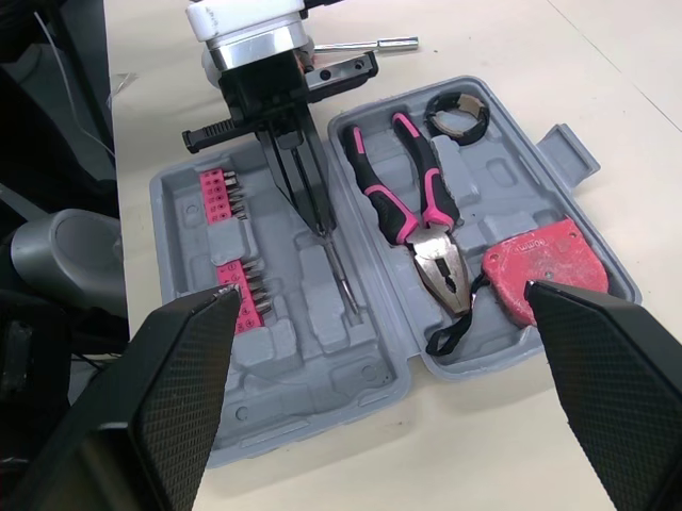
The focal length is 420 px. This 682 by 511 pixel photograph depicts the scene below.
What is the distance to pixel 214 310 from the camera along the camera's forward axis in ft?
0.276

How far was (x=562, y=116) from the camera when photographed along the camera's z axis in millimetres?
305

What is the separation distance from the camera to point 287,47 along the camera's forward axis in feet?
0.589

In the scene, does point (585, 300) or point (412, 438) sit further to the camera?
point (412, 438)

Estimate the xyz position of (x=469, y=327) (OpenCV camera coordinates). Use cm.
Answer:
(6.8, 3.7, 22.7)

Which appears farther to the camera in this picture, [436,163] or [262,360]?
[436,163]

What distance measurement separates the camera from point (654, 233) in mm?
251

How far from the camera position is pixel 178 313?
0.243ft

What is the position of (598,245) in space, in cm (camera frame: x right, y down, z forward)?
(14.0, -0.7, 22.9)

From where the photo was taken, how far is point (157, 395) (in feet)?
0.197

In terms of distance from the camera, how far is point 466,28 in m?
0.367

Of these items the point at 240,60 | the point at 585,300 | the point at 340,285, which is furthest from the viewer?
the point at 340,285

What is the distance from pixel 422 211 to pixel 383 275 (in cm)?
5.2

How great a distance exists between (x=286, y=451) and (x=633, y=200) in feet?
0.848

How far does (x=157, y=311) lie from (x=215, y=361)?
1.6 cm

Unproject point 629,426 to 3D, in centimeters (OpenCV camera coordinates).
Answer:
(4.6, 2.7, 6.6)

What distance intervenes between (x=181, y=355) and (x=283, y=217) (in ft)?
0.707

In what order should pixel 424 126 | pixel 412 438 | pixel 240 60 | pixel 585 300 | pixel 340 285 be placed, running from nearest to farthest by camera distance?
pixel 585 300 → pixel 240 60 → pixel 412 438 → pixel 340 285 → pixel 424 126

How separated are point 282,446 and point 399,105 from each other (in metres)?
0.233

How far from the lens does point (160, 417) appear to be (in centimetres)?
6.1

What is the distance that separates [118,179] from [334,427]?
0.822 ft

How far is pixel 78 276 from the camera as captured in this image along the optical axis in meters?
0.371

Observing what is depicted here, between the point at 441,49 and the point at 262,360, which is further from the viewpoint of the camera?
the point at 441,49
